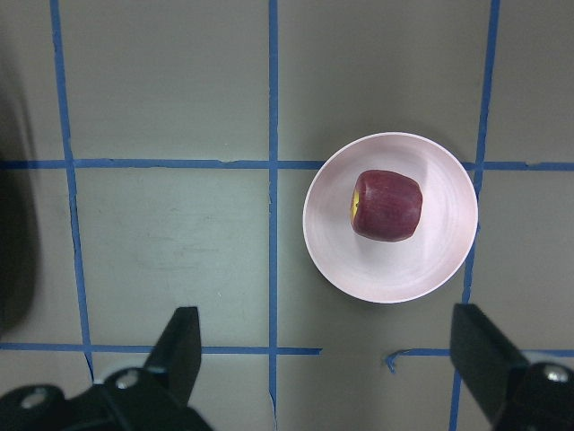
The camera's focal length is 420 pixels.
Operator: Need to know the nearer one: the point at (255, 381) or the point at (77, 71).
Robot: the point at (77, 71)
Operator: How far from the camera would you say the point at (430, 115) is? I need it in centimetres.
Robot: 48.0cm
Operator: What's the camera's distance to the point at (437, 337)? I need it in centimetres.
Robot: 53.4cm
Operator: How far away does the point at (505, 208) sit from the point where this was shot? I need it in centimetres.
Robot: 50.1cm
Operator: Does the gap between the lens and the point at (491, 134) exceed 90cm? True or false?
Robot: false
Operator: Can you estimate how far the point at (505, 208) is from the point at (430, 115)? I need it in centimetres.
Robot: 14.5cm
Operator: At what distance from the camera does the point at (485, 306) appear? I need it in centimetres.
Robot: 52.6cm
